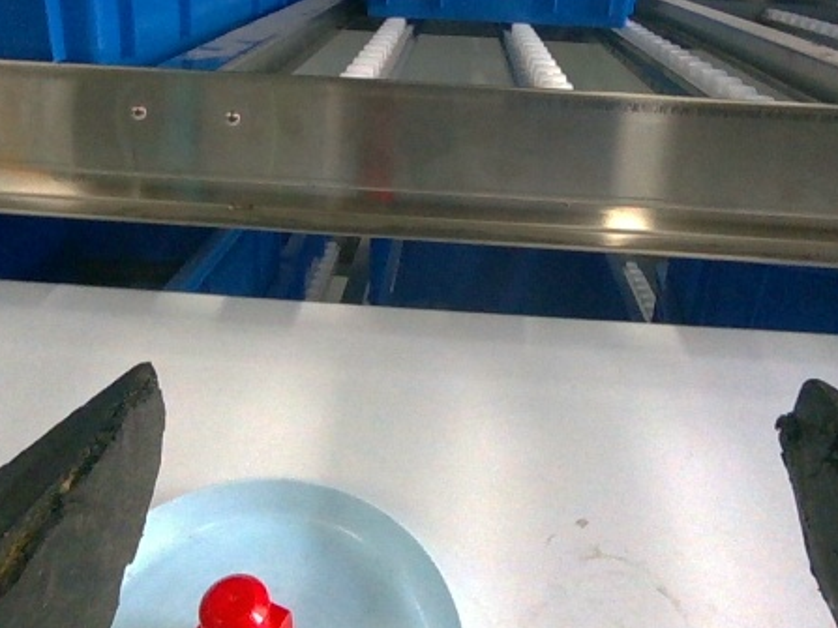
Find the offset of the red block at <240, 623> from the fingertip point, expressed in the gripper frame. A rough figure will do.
left 7 centimeters, down 19 centimeters, forward 9 centimeters
